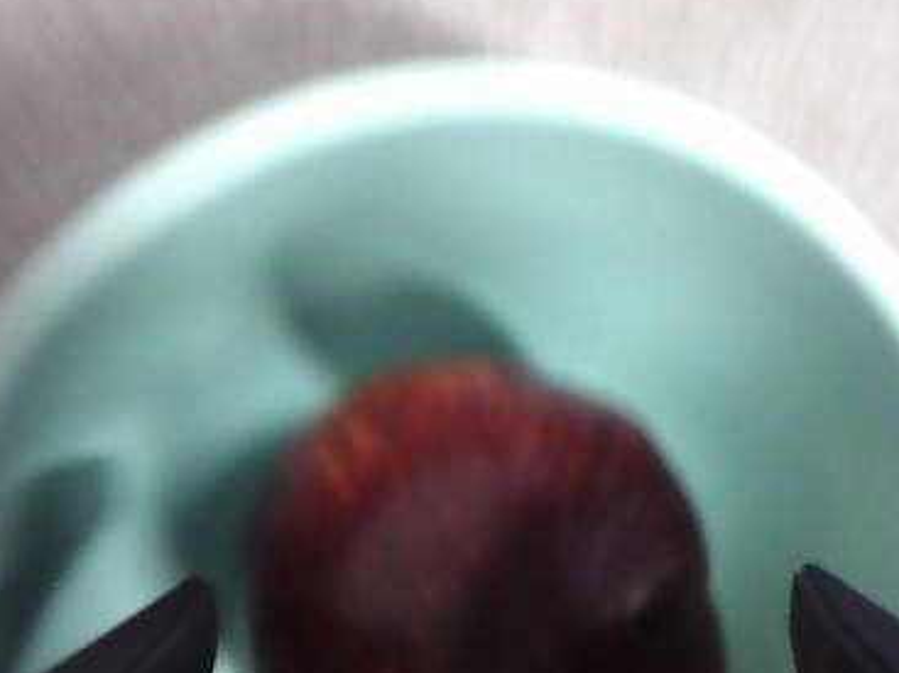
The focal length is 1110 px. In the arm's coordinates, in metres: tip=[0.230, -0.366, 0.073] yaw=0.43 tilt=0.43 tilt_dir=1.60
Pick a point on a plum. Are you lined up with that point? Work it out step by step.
Plum: at (488, 657)
Where the gripper would land: (517, 603)
Error right in the image ≈ -0.006 m
Error up in the image ≈ -0.002 m
Image right, in the arm's axes = (cos(yaw), sin(yaw)) = (cos(0.43), sin(0.43)) = (0.909, 0.417)
Image up, in the arm's axes = (-sin(yaw), cos(yaw)) = (-0.417, 0.909)
Move = error right × image right + error up × image up = -0.006 × (0.909, 0.417) + (-0.002) × (-0.417, 0.909) = (-0.005, -0.004) m
New position = tip + move = (0.230, -0.366) + (-0.005, -0.004) = (0.225, -0.370) m
Distance to move = √((-0.005)² + (-0.004)²) = 0.006 m
Lined up (within 0.02 m)? 0.006 < 0.02, so yes
